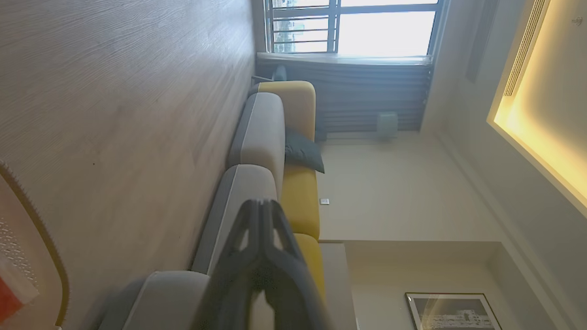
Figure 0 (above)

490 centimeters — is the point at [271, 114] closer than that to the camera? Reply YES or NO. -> YES.
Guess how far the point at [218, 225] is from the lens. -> 154 centimeters.
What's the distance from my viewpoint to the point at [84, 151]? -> 71 centimeters.
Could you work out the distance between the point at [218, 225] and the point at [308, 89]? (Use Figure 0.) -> 193 centimeters.
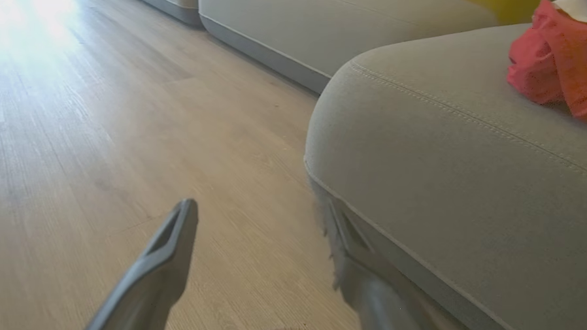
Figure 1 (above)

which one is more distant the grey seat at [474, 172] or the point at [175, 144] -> The point at [175, 144].
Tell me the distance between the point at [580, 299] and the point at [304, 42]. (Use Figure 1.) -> 98 centimeters.
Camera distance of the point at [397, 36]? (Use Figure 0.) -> 393 centimeters.
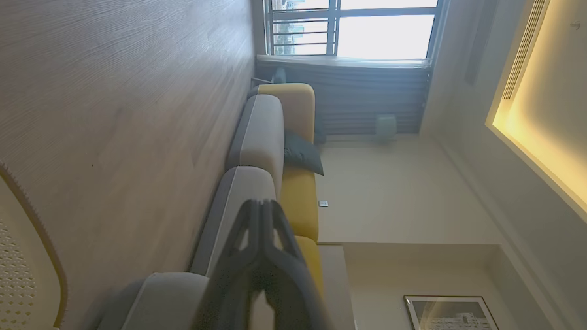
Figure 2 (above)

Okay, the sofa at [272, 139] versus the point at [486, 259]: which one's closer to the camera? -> The sofa at [272, 139].
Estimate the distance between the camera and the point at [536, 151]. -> 306 centimeters.
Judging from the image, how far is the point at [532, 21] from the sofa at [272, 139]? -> 276 centimeters.
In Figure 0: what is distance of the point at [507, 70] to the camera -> 323 centimeters.
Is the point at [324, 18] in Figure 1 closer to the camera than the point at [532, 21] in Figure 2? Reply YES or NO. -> YES.
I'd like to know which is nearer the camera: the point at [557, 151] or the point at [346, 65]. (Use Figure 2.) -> The point at [557, 151].
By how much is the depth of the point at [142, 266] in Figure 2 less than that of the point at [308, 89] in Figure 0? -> 212 centimeters.
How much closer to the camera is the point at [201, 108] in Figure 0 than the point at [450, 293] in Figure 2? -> 98 centimeters.
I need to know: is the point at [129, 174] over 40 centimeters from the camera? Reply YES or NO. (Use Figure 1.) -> YES.
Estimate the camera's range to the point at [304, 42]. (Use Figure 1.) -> 111 centimeters.
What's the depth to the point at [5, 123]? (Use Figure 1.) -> 83 centimeters.
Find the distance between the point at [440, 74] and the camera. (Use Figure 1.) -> 47 centimeters.
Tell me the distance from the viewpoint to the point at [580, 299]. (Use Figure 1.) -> 36 centimeters.
